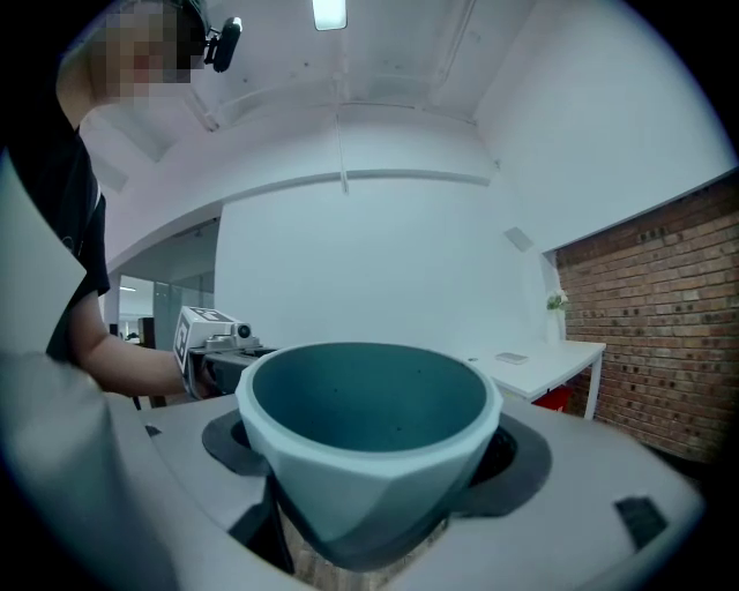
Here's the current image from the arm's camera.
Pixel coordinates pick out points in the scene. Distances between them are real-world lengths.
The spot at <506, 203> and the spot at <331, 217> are one thousand three hundred thirty-nine millimetres apart.
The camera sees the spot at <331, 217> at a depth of one thousand sixty-nine millimetres.
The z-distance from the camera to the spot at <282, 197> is one thousand sixty-eight millimetres.
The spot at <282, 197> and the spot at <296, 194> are one hundred five millimetres apart.
